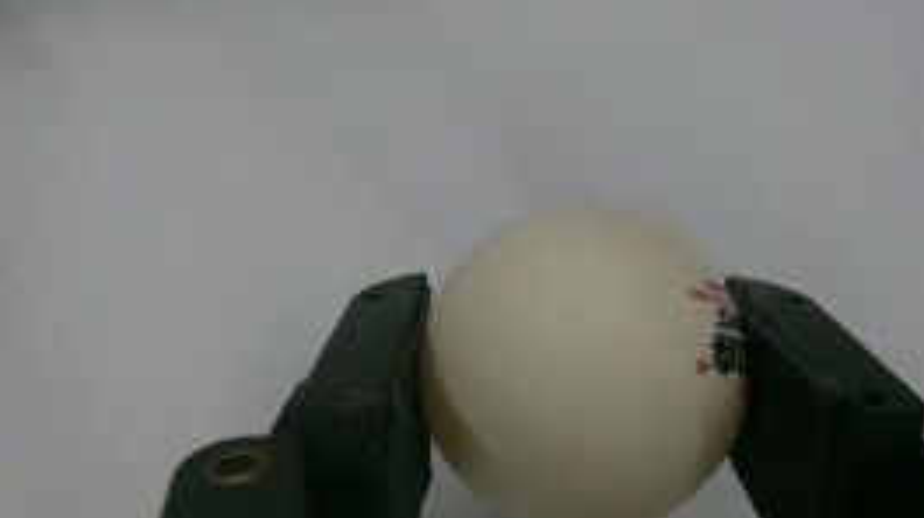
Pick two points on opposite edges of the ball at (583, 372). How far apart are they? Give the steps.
True size ≈ 3.6 cm
Edges: (425, 372), (743, 372)
Apparent size = 743 − 425 = 318 px
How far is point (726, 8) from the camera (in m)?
0.18
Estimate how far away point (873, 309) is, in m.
0.15
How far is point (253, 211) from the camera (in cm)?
15.0
